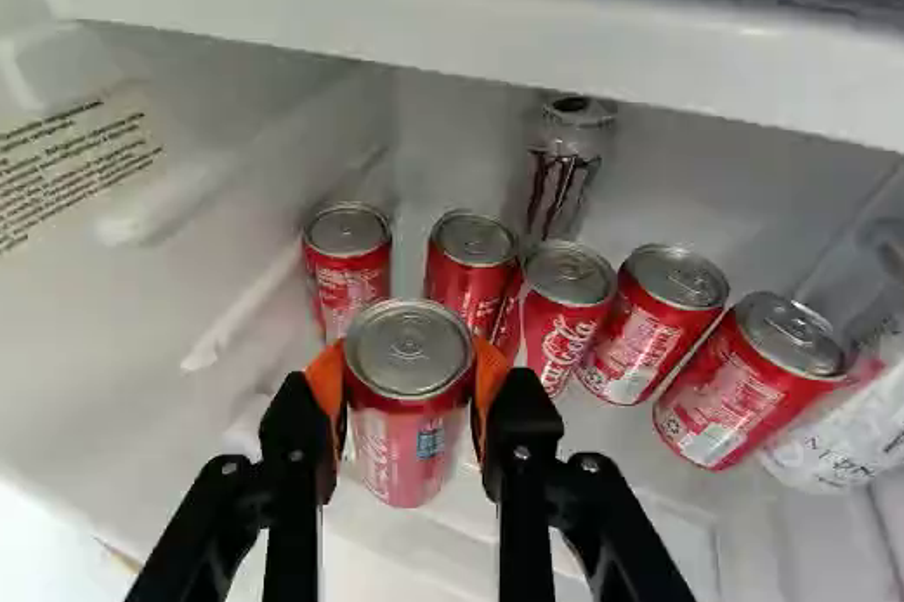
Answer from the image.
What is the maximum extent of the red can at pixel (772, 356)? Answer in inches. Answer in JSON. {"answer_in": 4.1}
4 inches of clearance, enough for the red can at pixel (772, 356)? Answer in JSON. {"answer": true}
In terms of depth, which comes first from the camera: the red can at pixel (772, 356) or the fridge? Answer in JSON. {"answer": "fridge"}
